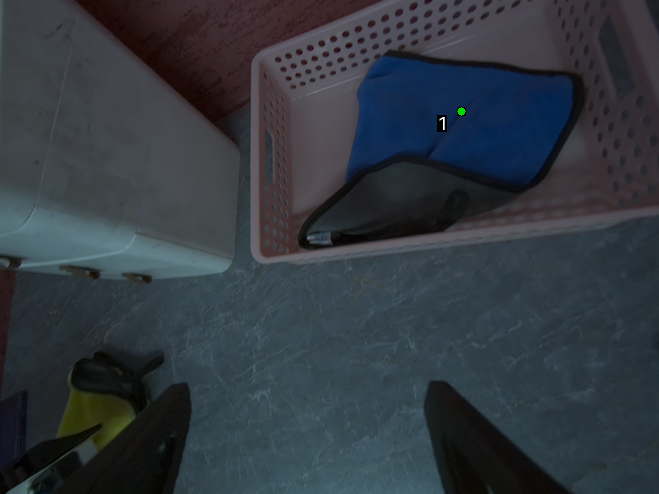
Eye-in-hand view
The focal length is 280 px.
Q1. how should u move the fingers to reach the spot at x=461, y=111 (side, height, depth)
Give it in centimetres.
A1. 17.4 cm to the right, 7.4 cm up, 28.0 cm forward

